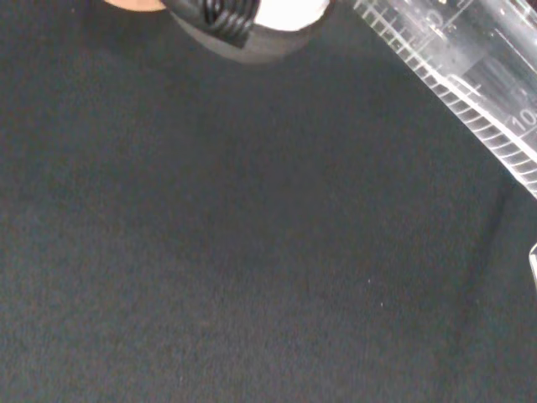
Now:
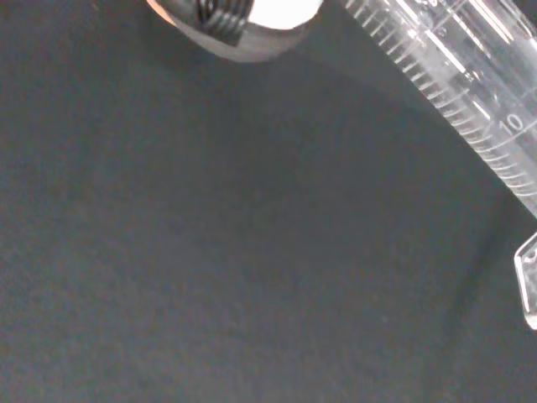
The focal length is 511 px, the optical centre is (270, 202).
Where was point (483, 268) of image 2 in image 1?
[497, 237]
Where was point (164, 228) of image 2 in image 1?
[123, 225]
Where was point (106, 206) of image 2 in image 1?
[58, 206]
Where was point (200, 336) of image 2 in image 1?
[173, 342]
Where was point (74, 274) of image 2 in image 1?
[30, 284]
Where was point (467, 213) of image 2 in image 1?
[470, 175]
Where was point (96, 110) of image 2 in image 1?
[40, 103]
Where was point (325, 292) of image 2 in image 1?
[310, 281]
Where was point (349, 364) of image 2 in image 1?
[348, 363]
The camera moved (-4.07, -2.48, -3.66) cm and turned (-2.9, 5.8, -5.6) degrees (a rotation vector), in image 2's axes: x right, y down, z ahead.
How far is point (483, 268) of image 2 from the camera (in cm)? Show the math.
In image 1: (497, 237)
Lens distortion: small
Without the rotation = (497, 237) rotated by (2.9, -5.8, 5.6) degrees = (434, 229)
Parallax in x = 434 - 483 = -49 px
Pixels from centre = 434 - 270 = 164 px
Depth = (focal length * move right - pixels from centre * move ahead) / parallax = (511 * (-4.07) - 164 * (-3.66)) / (-49) = (-2079.77 - (-600.24)) / (-49) = -1479.53 / (-49) = 30.2 cm
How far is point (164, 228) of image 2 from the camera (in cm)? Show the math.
In image 1: (123, 225)
Lens distortion: small
Without the rotation = (123, 225) rotated by (2.9, -5.8, 5.6) degrees = (65, 182)
Parallax in x = 65 - 164 = -99 px
Pixels from centre = 65 - 270 = -205 px
Depth = (focal length * move right - pixels from centre * move ahead) / parallax = (511 * (-4.07) - (-205) * (-3.66)) / (-99) = (-2079.77 - 750.3) / (-99) = -2830.07 / (-99) = 28.6 cm
